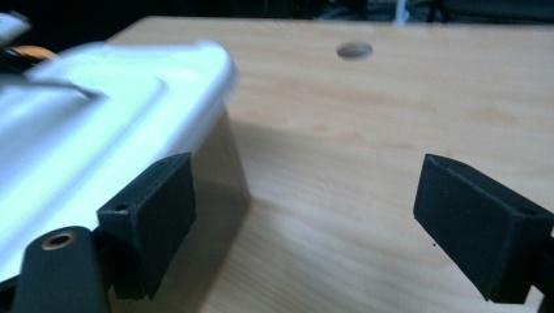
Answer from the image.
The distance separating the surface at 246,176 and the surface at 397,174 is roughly 14 cm.
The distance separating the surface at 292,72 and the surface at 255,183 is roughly 19 cm.
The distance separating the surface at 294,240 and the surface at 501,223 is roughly 17 cm.
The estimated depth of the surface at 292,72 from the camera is 39 cm.
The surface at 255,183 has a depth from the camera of 27 cm.
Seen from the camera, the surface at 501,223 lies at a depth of 6 cm.
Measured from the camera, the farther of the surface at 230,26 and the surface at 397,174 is the surface at 230,26.
